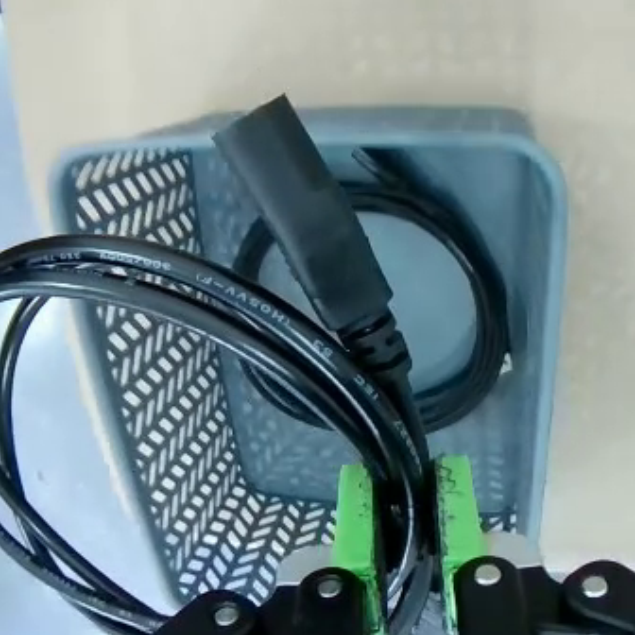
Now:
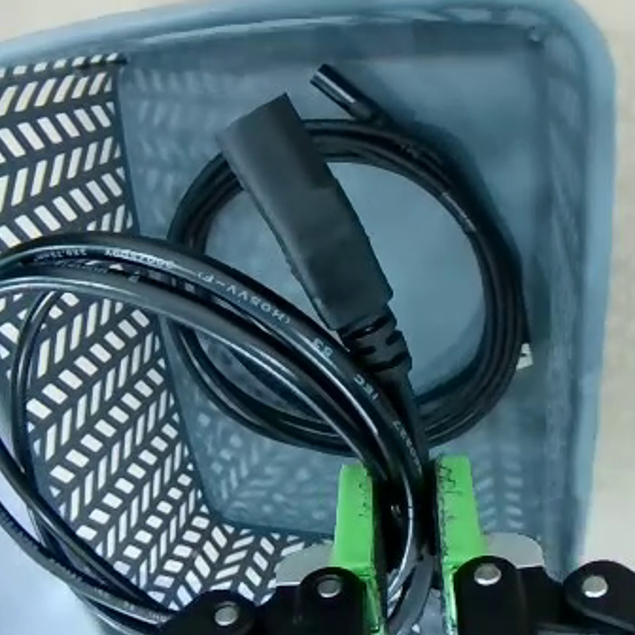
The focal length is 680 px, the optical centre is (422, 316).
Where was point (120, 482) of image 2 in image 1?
[184, 457]
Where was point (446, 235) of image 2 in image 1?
[449, 270]
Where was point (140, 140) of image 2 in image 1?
[209, 188]
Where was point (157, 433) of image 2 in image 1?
[211, 418]
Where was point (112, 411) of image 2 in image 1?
[181, 399]
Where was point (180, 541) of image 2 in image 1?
[223, 507]
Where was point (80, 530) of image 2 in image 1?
[155, 493]
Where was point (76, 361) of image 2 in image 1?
[158, 361]
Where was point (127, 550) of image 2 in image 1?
[186, 512]
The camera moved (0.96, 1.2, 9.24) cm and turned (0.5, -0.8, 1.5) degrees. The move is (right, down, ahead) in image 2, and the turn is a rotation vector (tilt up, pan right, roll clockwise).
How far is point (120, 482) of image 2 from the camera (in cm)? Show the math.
In image 1: (184, 457)
Lens distortion: too large to triangulate
Depth ~ 30.8 cm
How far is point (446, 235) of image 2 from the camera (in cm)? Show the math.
In image 1: (449, 270)
Lens distortion: small
With the camera's turn undone = (449, 270) rotated by (-0.5, 0.8, -1.5) degrees = (457, 275)
Disparity in y = 275 - 235 = 40 px
Pixels from centre = 275 - 316 = -41 px
Depth = (focal length * move down - pixels from centre * move ahead) / disparity = (680 * 1.2 - (-41) * 9.24) / 40 = (816 - (-378.84)) / 40 = 1194.84 / 40 = 29.9 cm
